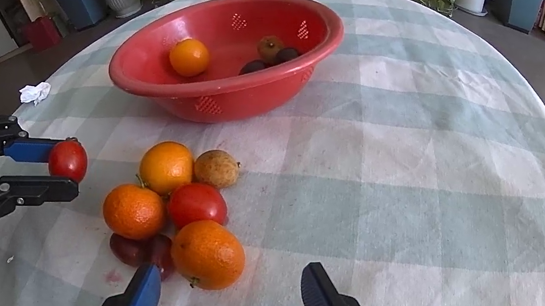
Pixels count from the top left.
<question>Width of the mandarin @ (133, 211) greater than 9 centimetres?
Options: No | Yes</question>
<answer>No</answer>
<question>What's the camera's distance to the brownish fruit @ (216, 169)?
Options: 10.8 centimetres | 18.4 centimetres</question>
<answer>18.4 centimetres</answer>
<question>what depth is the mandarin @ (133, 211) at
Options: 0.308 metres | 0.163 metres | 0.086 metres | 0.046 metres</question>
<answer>0.163 metres</answer>
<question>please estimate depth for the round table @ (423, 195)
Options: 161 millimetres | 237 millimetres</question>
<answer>161 millimetres</answer>
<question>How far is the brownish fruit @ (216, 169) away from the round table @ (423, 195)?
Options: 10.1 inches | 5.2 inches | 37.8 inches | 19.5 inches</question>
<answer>5.2 inches</answer>
